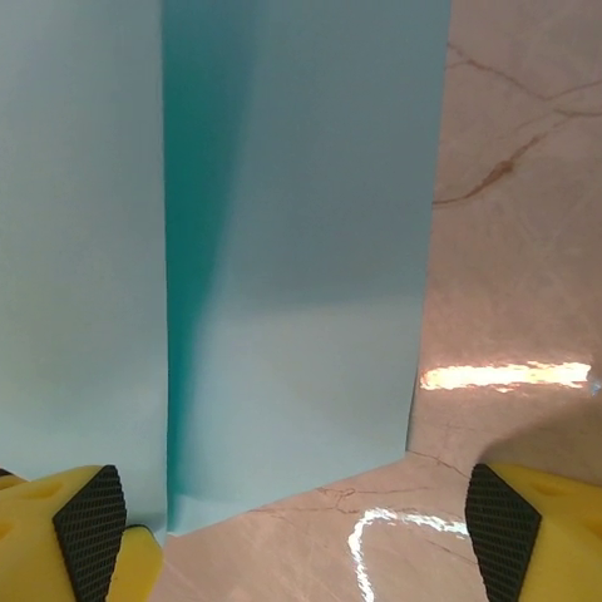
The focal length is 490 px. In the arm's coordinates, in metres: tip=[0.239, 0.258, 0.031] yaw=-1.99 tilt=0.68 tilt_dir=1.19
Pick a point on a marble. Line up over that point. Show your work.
Marble: at (561, 257)
Spot straight below the gripper: (356, 426)
Error right in the picture: about 0.030 m
Error up in the picture: about 0.047 m
Picture right, in the arm's axes = (cos(yaw), sin(yaw)) = (cos(-1.99), sin(-1.99)) = (-0.407, -0.913)
Picture up, in the arm's axes = (-sin(yaw), cos(yaw)) = (0.913, -0.407)
Move = error right * picture right + error up * picture up = 0.030 * (-0.407, -0.913) + 0.047 * (0.913, -0.407) = (0.031, -0.047) m
Target = tip + move = (0.239, 0.258) + (0.031, -0.047) = (0.270, 0.211) m
Distance to move = sqrt(0.031^2 + (-0.047)^2) = 0.056 m
Lined up to begin with (within 0.02 m)? 0.056 >= 0.02, so no
